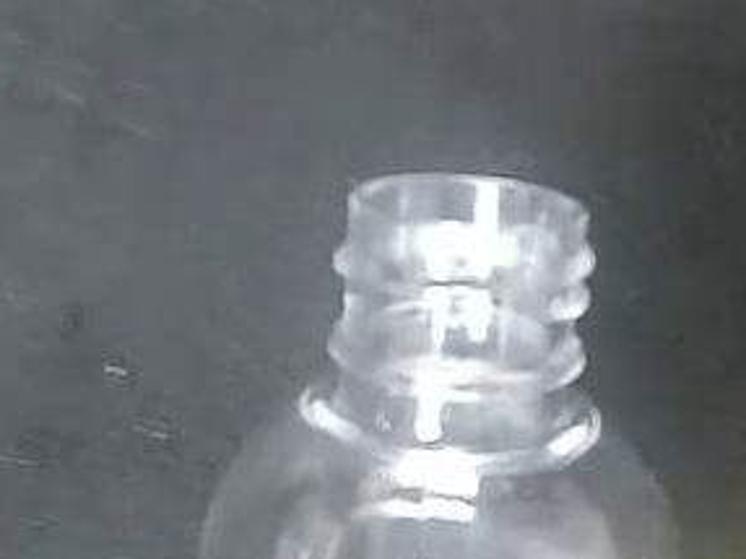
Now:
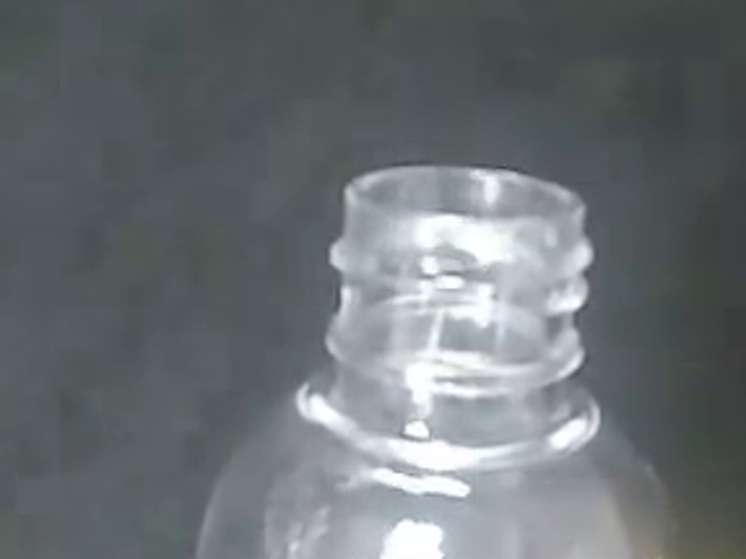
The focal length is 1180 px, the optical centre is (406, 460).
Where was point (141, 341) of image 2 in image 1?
[715, 196]
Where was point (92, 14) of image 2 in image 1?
out of view
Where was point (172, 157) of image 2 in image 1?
out of view
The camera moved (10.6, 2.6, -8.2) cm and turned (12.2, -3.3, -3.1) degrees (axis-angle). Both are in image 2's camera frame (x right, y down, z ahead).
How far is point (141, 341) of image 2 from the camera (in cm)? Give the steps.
In image 1: (715, 196)
Lens distortion: small
With the camera's turn undone = (715, 196) rotated by (-12.2, 3.3, 3.1) degrees = (788, 468)
Disparity in x = 788 - 141 = 647 px
Pixels from centre = 788 - 406 = 382 px
Depth = (focal length · move right - pixels from centre · move ahead) / disparity = (1180 · 10.6 - 382 · (-8.2)) / 647 = (12508 - (-3132.4)) / 647 = 15640.4 / 647 = 24.2 cm
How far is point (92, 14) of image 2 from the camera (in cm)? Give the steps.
In image 1: out of view, so can't triangulate
Estimated depth ≈ 23.1 cm
